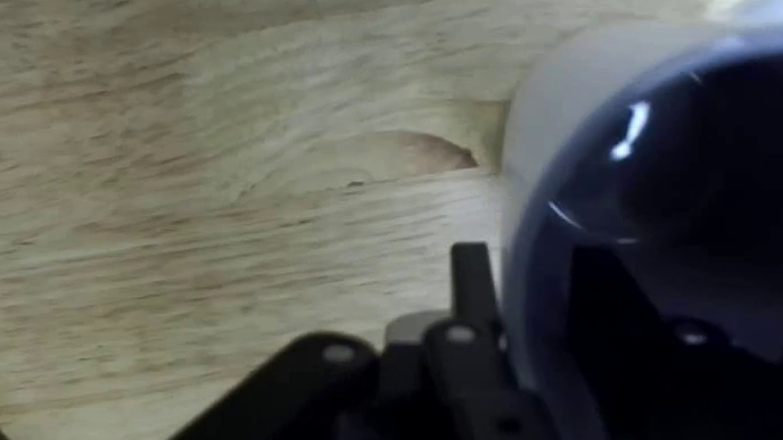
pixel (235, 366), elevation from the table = 0.00 metres.
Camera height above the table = 0.25 metres.
